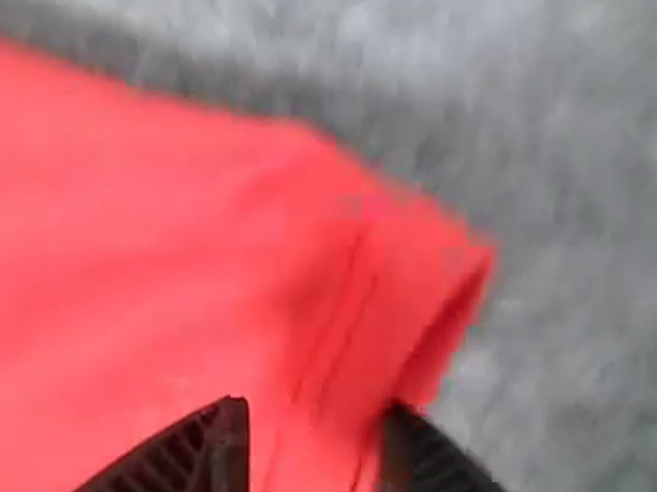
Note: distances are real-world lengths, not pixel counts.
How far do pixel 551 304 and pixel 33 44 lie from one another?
0.124 m

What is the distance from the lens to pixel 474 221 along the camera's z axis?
0.165m

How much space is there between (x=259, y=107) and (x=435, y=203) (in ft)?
0.142

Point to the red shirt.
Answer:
(5, 283)

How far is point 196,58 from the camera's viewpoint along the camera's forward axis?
6.04 inches

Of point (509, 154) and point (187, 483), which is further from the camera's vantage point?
point (509, 154)

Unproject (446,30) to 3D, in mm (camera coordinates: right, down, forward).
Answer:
(24, -44, 155)

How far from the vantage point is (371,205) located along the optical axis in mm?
151

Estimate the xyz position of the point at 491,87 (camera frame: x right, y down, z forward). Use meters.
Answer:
(0.034, -0.033, 0.158)

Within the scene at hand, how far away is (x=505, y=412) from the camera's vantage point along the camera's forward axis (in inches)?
6.98

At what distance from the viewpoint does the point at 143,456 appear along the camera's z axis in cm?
10.8

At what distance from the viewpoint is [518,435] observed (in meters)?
0.179

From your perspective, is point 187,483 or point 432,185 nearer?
point 187,483

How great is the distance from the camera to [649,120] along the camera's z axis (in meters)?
0.161

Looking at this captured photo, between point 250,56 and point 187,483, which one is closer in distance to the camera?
point 187,483

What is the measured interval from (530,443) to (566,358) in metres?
0.023

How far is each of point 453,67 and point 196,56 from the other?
53 millimetres

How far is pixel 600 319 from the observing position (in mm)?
172
